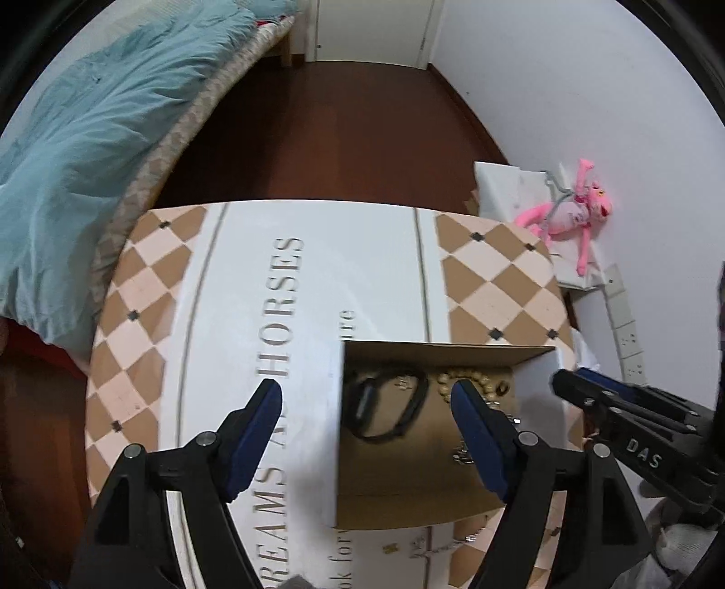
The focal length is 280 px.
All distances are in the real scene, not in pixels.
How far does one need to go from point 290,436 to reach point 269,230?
20.4cm

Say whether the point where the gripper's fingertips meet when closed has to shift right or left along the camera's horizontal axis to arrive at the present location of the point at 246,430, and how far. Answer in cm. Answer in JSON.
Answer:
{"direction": "left", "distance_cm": 3.8}

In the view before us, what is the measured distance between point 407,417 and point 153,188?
51.3 cm

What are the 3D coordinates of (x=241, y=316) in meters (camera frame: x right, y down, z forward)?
(-0.113, 0.008, 0.237)

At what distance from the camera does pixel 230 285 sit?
0.811 feet

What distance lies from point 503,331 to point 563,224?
61.0cm

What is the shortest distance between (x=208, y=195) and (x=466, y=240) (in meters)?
0.925

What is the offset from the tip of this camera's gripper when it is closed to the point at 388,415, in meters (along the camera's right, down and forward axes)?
(0.019, 0.054, 0.088)

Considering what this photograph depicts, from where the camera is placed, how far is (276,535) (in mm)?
166

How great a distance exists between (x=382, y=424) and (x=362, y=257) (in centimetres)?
16.0

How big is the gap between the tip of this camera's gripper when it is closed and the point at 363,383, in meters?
0.073

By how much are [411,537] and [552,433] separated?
0.148m

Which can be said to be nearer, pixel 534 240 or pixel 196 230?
pixel 196 230

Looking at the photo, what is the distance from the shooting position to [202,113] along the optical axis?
0.436 m

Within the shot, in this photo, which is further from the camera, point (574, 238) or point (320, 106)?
point (320, 106)

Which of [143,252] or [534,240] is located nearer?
[143,252]

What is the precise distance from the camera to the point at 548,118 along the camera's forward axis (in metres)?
0.660

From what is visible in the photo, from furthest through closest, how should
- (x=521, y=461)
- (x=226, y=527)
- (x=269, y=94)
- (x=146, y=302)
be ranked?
(x=269, y=94) > (x=146, y=302) > (x=521, y=461) > (x=226, y=527)

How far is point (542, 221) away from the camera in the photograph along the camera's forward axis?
0.636 meters

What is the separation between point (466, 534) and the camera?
0.593 feet

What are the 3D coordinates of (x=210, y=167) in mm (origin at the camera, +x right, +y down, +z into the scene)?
(-622, -566, 885)

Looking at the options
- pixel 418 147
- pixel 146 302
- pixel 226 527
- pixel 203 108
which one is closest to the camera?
pixel 226 527

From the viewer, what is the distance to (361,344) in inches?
6.89

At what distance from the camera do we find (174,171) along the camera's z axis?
0.863 metres

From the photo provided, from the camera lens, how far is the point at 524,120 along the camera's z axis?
0.797 meters

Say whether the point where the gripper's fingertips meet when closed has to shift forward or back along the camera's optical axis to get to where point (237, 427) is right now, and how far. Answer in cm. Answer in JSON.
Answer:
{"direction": "back", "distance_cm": 5.4}

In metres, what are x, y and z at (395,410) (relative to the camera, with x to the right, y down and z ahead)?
(0.025, 0.085, 0.221)
